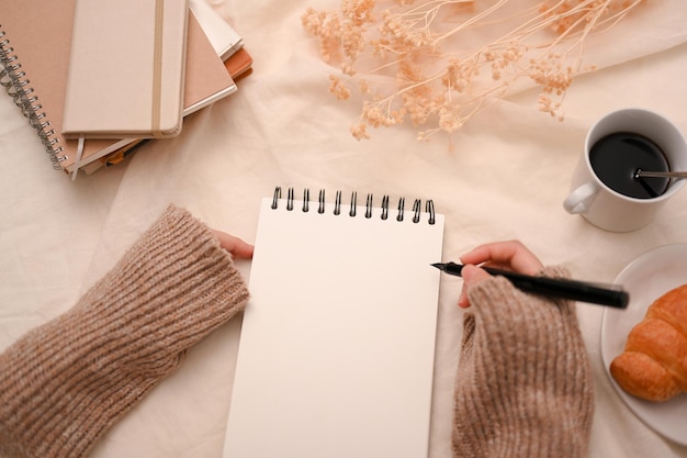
**Question:** What's the physical length of the black pen in mm? Number only.
**Answer:** 141

**Question:** Is the black coffee in mug's width bigger than 30 mm? Reply YES or NO.
**Answer:** YES

**Question:** Edge to edge, how wide is the black pen in mm? Number only.
**Answer:** 11

**Question:** How far is the black coffee in mug from where the picture was taken in mm? Number only.
**Answer:** 778

**Question:** What depth would a depth sensor at the camera report for the black pen in mm? Number only.
**Answer:** 720

